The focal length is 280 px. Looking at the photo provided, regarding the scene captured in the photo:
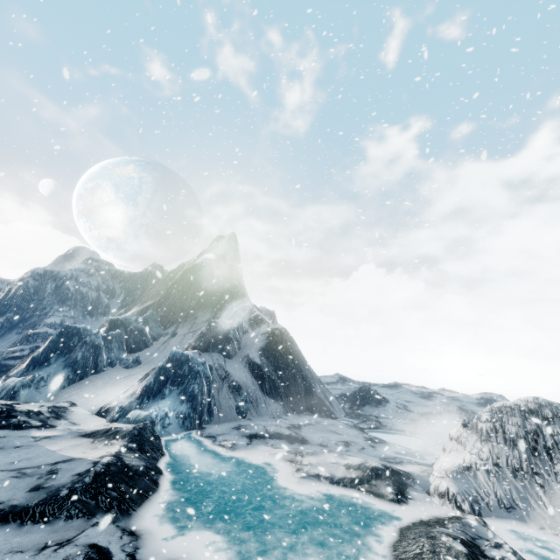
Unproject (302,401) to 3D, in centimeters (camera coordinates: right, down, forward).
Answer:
(262, 1423, 3288)

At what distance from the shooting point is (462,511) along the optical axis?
41.7ft

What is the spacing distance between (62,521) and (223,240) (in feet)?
197

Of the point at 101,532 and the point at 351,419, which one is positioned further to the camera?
the point at 351,419

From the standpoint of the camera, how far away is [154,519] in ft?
33.7

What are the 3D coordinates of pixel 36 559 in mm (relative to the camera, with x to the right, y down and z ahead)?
(-6395, 7336, 7348)

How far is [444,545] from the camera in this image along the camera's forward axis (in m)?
8.74

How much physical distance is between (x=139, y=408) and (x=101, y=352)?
13.3 m

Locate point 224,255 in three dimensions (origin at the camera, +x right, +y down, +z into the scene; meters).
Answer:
(-12.14, -5.26, 61.16)

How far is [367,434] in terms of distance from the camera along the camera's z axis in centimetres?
2516

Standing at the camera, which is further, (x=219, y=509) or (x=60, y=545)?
(x=219, y=509)

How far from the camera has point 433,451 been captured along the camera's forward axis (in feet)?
75.4

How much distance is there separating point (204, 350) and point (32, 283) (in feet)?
193

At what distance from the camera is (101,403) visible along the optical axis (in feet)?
80.0

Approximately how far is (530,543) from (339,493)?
7.46 metres

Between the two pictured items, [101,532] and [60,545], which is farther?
[101,532]

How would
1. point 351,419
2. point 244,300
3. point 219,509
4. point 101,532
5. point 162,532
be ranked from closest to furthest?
point 101,532 → point 162,532 → point 219,509 → point 351,419 → point 244,300

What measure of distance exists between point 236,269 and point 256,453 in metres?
41.3

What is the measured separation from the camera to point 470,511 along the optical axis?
1261 centimetres

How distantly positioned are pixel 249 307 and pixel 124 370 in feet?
66.5

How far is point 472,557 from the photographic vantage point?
27.1 feet

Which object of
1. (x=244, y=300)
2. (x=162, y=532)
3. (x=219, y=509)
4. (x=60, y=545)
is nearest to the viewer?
(x=60, y=545)

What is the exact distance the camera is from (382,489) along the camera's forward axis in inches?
549
